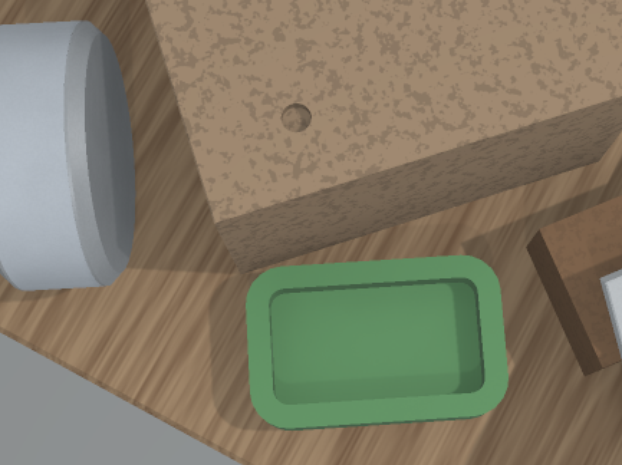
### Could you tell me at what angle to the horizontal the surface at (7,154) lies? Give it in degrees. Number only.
14

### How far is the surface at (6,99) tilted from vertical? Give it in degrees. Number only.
82

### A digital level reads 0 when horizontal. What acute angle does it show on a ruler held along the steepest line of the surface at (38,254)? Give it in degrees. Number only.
61

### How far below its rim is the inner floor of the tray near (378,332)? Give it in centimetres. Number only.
1

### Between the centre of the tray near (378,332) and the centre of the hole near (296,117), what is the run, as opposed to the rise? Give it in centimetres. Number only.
6

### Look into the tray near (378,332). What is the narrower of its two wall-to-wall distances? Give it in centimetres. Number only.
4

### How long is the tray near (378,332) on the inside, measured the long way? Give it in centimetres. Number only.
7

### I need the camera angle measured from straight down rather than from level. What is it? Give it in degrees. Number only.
13

